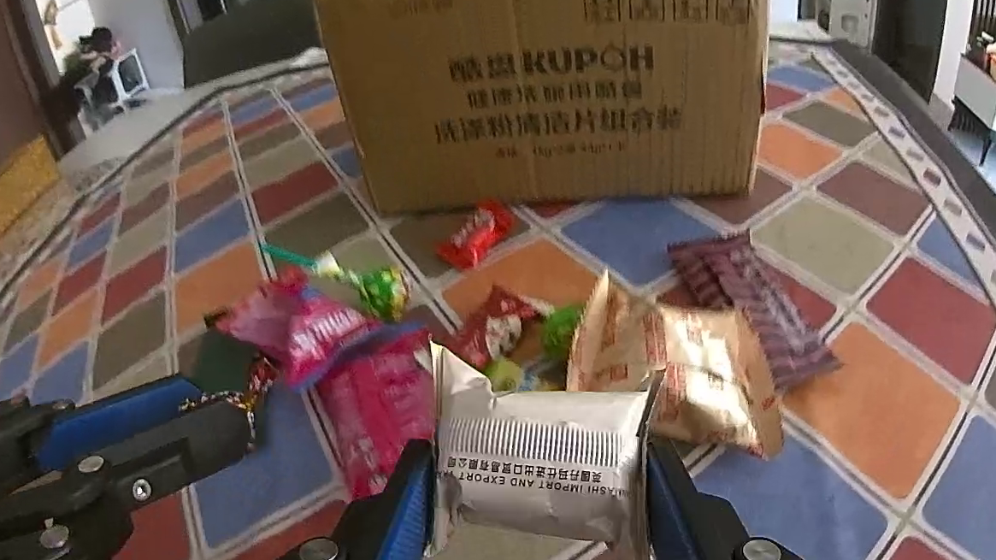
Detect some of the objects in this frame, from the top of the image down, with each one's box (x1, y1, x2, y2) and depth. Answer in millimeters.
1. red wrapped candy: [435, 201, 515, 269], 276 mm
2. purple snack packet: [668, 234, 840, 392], 236 mm
3. green lollipop: [262, 242, 410, 322], 238 mm
4. gold snack packet: [567, 273, 783, 458], 169 mm
5. red wrapped candy: [446, 285, 552, 370], 212 mm
6. pink candy packet: [315, 328, 435, 498], 196 mm

